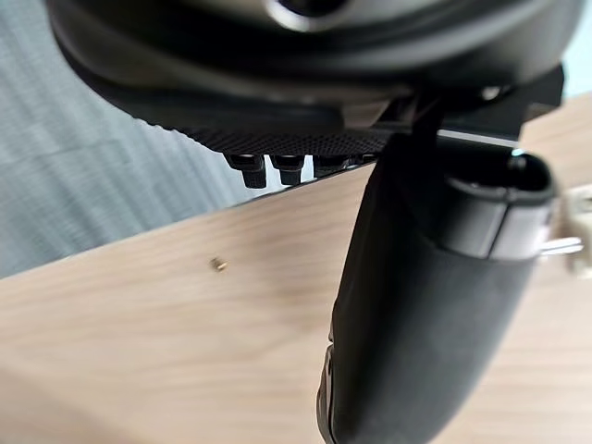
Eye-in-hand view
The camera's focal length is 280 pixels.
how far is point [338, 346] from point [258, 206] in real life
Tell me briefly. approx 0.108m
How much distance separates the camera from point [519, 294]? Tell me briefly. Depth: 0.053m.
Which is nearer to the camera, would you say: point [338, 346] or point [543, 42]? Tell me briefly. Point [543, 42], by the look of it.
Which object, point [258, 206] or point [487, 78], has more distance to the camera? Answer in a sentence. Point [258, 206] is the more distant one.
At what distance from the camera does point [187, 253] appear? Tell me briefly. 0.193m or so.
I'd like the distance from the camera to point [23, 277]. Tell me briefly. Around 0.268m.
